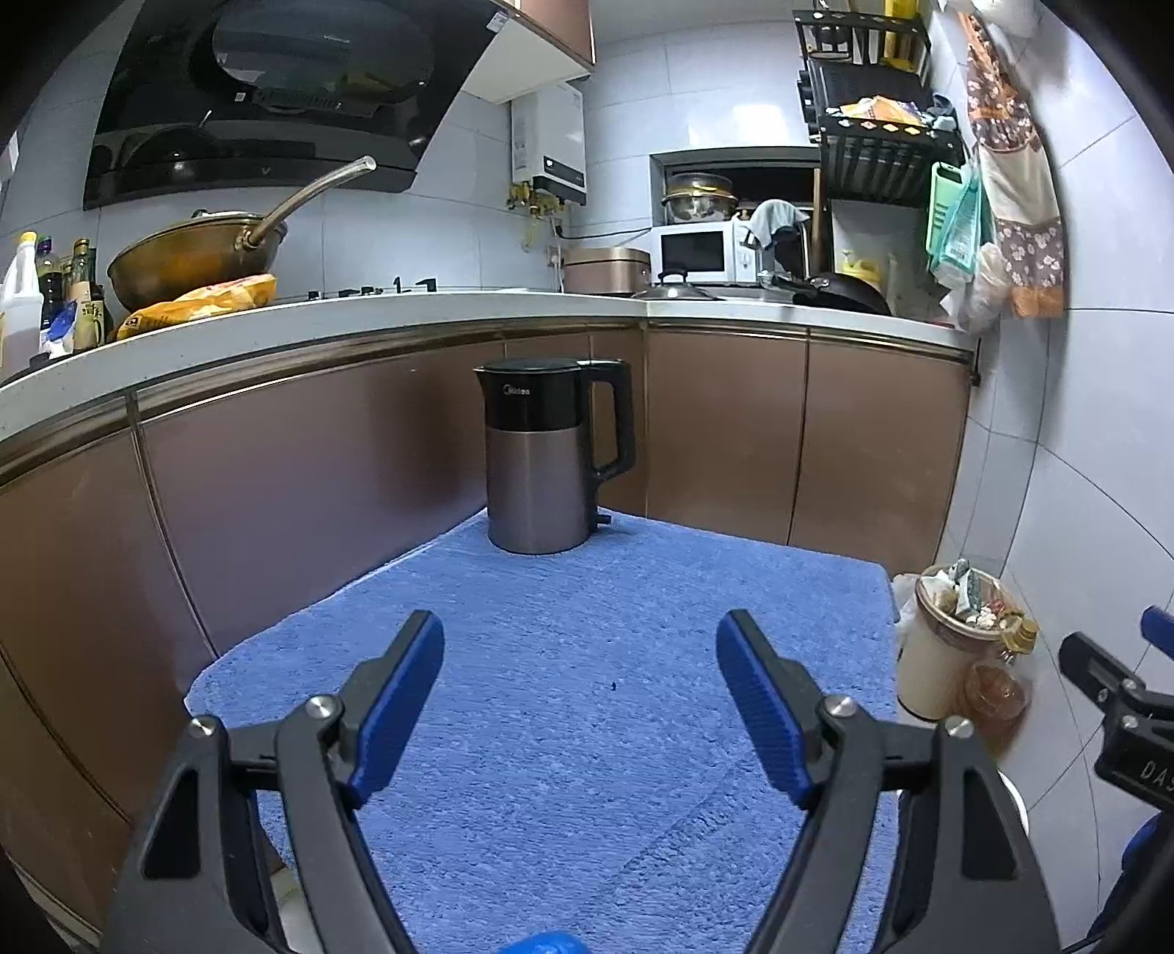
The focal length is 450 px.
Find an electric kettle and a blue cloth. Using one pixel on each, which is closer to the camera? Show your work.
Electric kettle: pixel (544, 478), depth ≈ 55.9 cm
Blue cloth: pixel (580, 783), depth ≈ 26.5 cm
Comparison: 26.5 < 55.9
Answer: blue cloth
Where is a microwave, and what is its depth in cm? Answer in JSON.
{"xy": [715, 253], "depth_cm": 145.2}
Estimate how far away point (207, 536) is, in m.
0.342
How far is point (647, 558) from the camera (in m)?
0.561
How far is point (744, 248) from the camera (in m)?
1.373
